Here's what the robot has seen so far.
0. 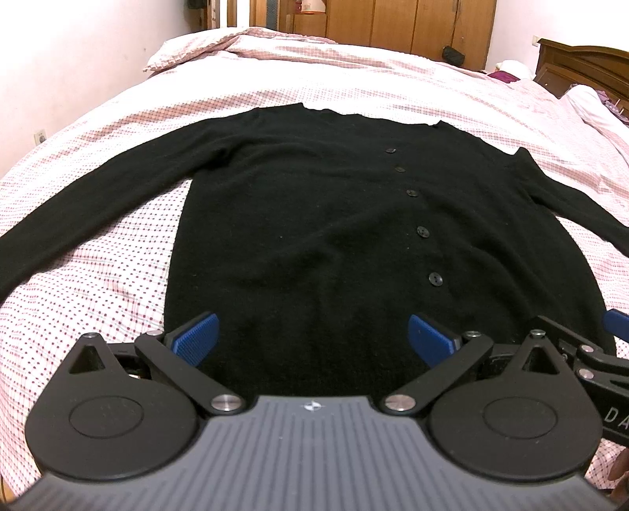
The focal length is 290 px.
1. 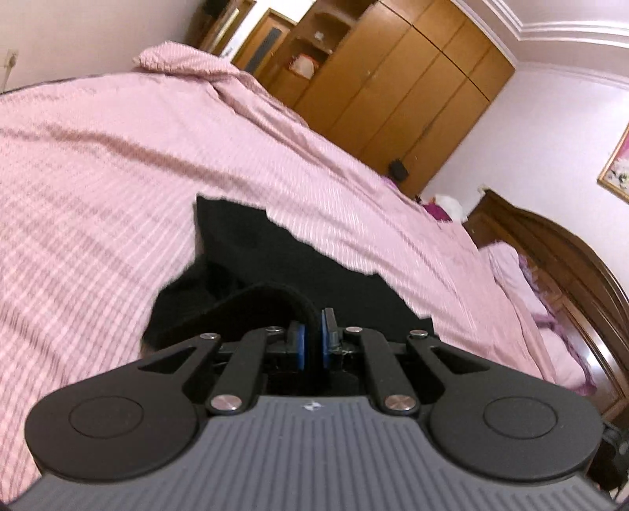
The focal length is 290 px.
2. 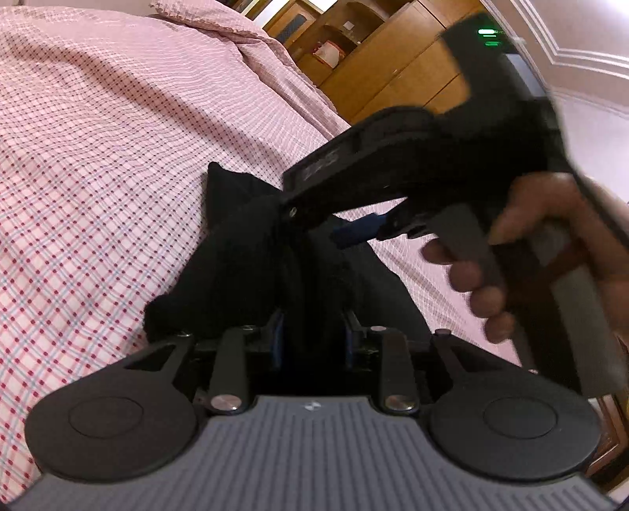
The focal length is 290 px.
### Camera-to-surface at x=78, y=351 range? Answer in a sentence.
The camera is separated from the surface at x=78, y=351 by 86 mm.

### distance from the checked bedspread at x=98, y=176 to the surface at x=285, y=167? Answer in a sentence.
Taking depth into account, the checked bedspread at x=98, y=176 and the surface at x=285, y=167 are 244 mm apart.

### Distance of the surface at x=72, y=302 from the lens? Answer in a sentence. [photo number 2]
The range from the camera to the surface at x=72, y=302 is 97 mm.

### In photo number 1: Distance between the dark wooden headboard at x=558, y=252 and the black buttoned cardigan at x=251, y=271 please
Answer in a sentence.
The distance separating the dark wooden headboard at x=558, y=252 and the black buttoned cardigan at x=251, y=271 is roughly 1846 mm.

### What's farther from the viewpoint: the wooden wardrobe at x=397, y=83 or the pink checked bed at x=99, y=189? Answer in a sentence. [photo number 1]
Comparing how far the wooden wardrobe at x=397, y=83 and the pink checked bed at x=99, y=189 are from the camera, the farther is the wooden wardrobe.

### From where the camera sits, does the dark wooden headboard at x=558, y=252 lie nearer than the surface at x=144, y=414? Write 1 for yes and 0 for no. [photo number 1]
0

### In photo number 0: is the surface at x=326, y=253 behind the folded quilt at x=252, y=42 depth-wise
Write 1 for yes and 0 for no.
0

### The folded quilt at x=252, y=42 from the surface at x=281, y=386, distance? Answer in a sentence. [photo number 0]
The surface at x=281, y=386 lies at a distance from the folded quilt at x=252, y=42 of about 1171 mm.

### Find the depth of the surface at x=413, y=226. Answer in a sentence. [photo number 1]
The camera sees the surface at x=413, y=226 at a depth of 1214 mm.

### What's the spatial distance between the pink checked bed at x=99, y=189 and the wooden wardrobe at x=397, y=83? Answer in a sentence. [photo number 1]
The distance of the pink checked bed at x=99, y=189 from the wooden wardrobe at x=397, y=83 is about 3008 mm.

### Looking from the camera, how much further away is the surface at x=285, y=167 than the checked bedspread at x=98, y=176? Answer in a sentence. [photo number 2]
The additional distance from the camera to the surface at x=285, y=167, beyond the checked bedspread at x=98, y=176, is 215 mm.

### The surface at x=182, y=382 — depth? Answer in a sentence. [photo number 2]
The depth of the surface at x=182, y=382 is 74 mm.

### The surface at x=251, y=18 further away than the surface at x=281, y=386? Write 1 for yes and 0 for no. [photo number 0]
1

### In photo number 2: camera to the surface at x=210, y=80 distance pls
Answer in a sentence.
The depth of the surface at x=210, y=80 is 420 mm.

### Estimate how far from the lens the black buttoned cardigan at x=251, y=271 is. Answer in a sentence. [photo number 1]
From the lens, the black buttoned cardigan at x=251, y=271 is about 347 mm away.

